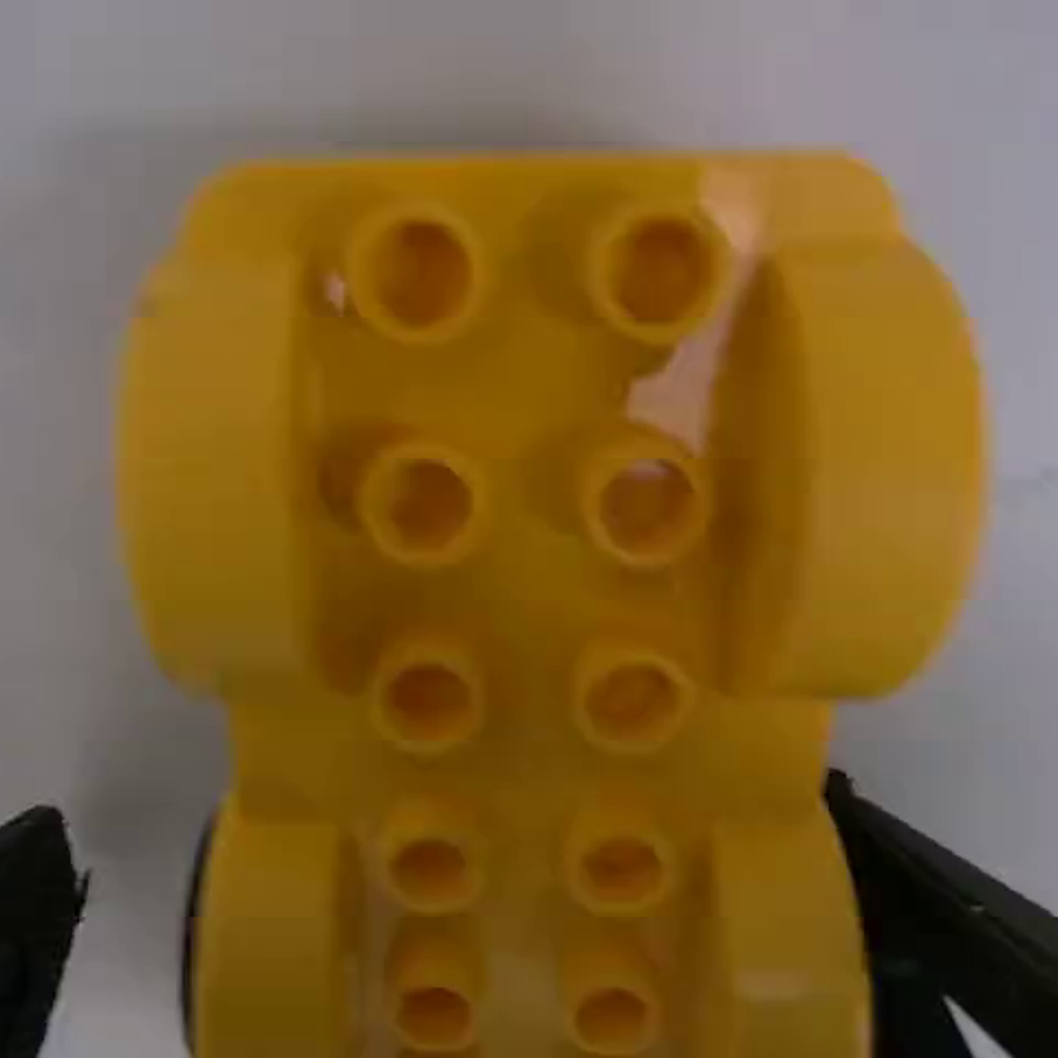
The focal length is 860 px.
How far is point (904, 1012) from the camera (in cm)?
8.0
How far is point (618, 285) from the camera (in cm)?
6.1
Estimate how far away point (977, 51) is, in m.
0.074
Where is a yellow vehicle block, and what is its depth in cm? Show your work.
Position in the image: (525, 439)
Opposite edges: (137, 605), (959, 605)
Size in pixels = 959 - 137 = 822 px
Physical size ~ 5.7 cm
Depth = focal length * physical size / size in pixels = 860 * 5.7 / 822 = 6.0 cm
